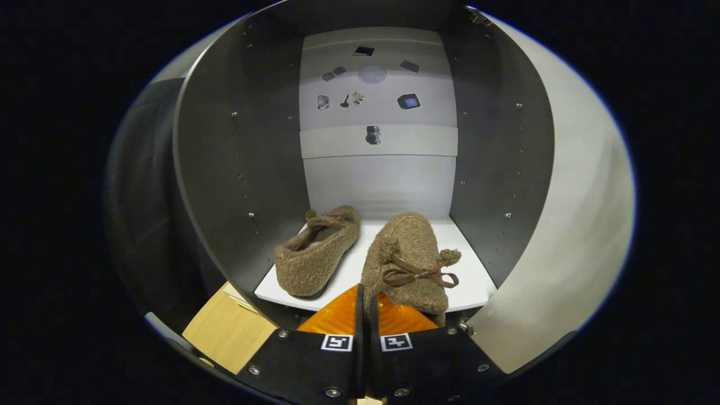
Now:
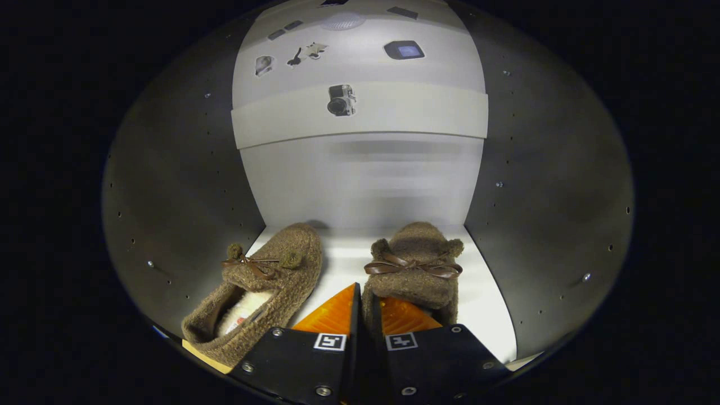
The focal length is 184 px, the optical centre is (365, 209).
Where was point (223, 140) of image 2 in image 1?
[294, 150]
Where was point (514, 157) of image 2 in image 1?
[470, 165]
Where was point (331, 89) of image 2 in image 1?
[367, 127]
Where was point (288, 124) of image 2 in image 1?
[340, 146]
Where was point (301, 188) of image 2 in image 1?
[344, 186]
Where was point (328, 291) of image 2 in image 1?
[362, 244]
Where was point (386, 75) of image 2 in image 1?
[398, 118]
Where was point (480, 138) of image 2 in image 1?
[453, 156]
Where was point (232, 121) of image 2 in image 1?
[300, 139]
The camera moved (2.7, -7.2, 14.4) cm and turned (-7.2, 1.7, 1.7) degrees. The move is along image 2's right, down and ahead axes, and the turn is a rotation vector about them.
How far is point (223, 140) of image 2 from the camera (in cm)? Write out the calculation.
Same point in image 1: (294, 150)
Lens distortion: too large to triangulate
Depth ≈ 17.1 cm
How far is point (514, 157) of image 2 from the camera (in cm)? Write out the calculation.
Same point in image 1: (470, 165)
Lens distortion: too large to triangulate
Depth ≈ 13.3 cm
